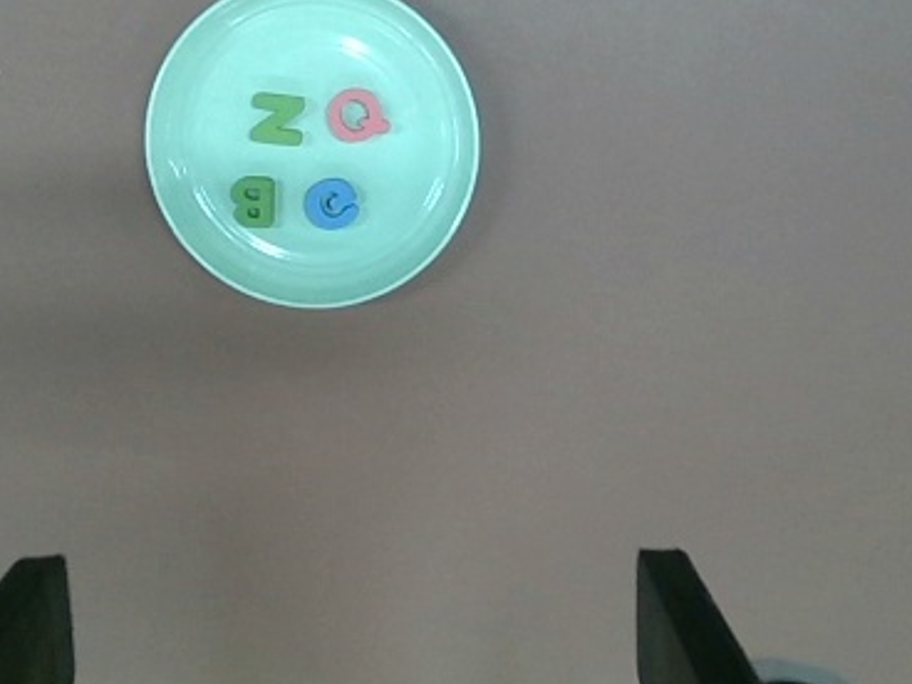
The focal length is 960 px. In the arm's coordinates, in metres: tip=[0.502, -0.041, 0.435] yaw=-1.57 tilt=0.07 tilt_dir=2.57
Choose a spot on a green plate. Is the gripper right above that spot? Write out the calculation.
Green plate: pixel (308, 110)
Spot straight below the gripper: (419, 192)
Gap right in the image ≈ -0.067 m
Gap up in the image ≈ 0.052 m
Image right, in the arm's axes = (cos(yaw), sin(yaw)) = (cos(-1.57), sin(-1.57)) = (0.001, -1.000)
Image up, in the arm's axes = (-sin(yaw), cos(yaw)) = (1.000, 0.001)
Move = gap right × image right + gap up × image up = -0.067 × (0.001, -1.000) + 0.052 × (1.000, 0.001) = (0.052, 0.067) m
Goal = tip + move = (0.502, -0.041) + (0.052, 0.067) = (0.554, 0.026) m
Distance to move = √(0.052² + 0.067²) = 0.085 m
Lined up (within 0.02 m)? 0.085 ≥ 0.02, so no
